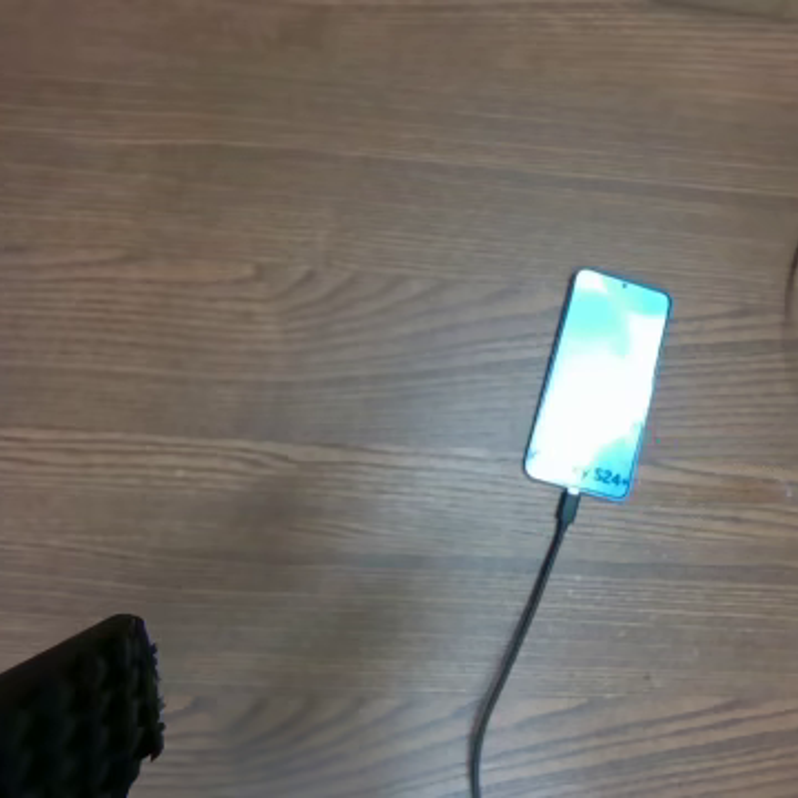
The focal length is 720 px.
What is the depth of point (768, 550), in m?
0.519
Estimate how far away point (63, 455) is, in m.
0.460
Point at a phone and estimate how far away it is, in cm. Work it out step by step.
Position in the image: (586, 433)
Endpoints: (574, 488), (626, 279)
Size in the image = sqrt((626 - 574)^2 + (488 - 279)^2) = 215 px
True size: about 15.7 cm
Depth = focal length * true size / size in the image = 720 * 15.7 / 215 = 52.6 cm
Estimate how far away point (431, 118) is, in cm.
53.8
